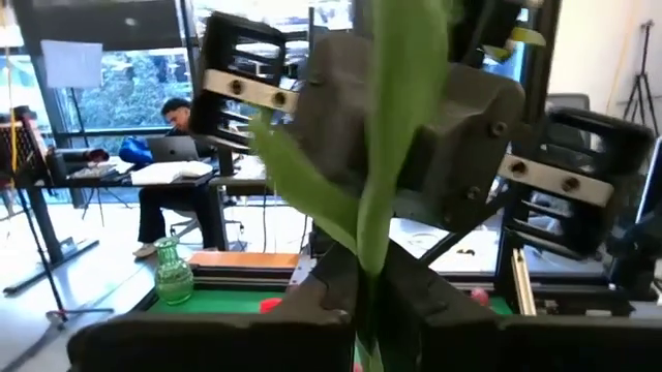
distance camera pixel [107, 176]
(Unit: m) The camera is 1.982 meters from pixel [107, 176].
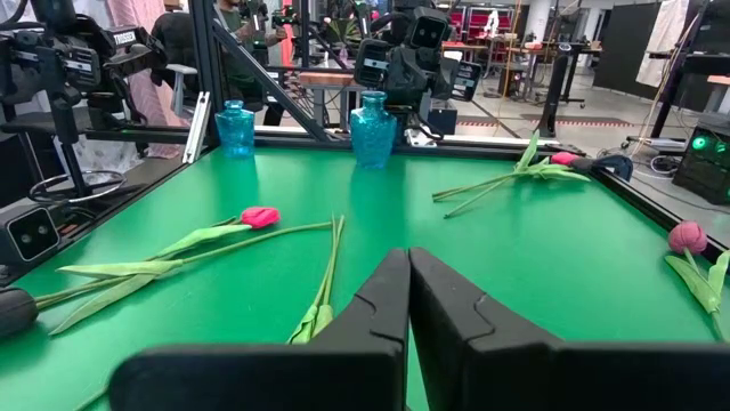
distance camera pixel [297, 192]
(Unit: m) The camera is 0.562 meters from pixel [297, 192].
